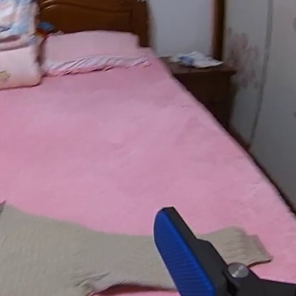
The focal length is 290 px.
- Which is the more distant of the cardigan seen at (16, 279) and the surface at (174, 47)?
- the surface at (174, 47)
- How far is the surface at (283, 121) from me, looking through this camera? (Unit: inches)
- 62.6 in
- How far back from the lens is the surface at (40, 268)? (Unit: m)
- 0.503 m
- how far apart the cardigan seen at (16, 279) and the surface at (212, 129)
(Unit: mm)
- 841 mm
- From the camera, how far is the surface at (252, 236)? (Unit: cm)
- 63.1 cm
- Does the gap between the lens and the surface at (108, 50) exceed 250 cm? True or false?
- false
